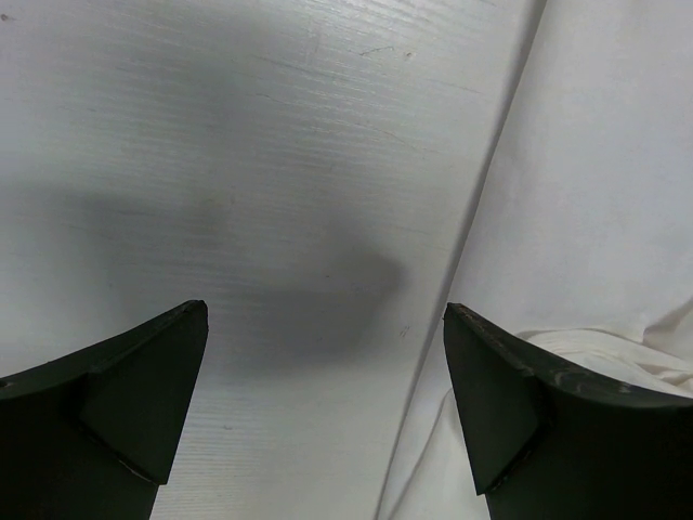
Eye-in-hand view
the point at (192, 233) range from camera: 15 cm
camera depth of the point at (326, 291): 17 cm
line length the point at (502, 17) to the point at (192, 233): 12 cm
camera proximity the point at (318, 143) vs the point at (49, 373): The point at (49, 373)
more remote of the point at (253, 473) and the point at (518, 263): The point at (253, 473)
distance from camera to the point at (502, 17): 13 cm
